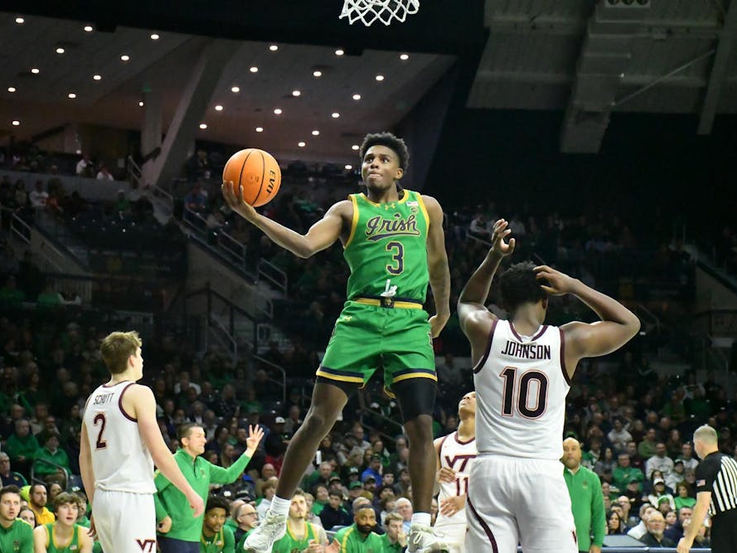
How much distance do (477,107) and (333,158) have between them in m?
7.77

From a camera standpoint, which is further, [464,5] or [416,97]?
[416,97]

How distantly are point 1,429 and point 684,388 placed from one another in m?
13.0

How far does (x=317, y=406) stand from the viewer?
6.52 meters

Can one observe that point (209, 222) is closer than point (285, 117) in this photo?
Yes

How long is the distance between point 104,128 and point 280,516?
94.8 ft

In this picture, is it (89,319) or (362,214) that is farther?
(89,319)

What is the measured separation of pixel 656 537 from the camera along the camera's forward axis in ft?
46.7

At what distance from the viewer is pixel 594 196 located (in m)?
30.0

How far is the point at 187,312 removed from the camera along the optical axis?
22929mm

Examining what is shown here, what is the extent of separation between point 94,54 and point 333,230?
22.0 metres

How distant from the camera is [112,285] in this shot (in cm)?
2160

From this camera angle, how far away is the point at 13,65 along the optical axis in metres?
28.0

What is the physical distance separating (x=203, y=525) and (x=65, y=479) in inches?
124

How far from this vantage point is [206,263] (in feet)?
78.2

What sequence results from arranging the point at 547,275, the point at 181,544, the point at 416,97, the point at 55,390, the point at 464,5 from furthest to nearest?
the point at 416,97
the point at 464,5
the point at 55,390
the point at 181,544
the point at 547,275

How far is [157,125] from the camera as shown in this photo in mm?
30325

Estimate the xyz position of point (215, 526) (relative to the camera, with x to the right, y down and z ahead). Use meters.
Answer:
(-1.48, 2.41, 11.16)

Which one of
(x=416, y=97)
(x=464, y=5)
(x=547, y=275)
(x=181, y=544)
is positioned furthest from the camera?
(x=416, y=97)

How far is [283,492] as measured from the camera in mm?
6478

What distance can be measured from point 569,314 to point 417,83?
8535 mm

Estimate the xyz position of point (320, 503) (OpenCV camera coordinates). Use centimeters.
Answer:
(-63, 296, 1500)

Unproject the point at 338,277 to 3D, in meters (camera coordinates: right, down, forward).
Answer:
(-0.62, 0.02, 23.88)
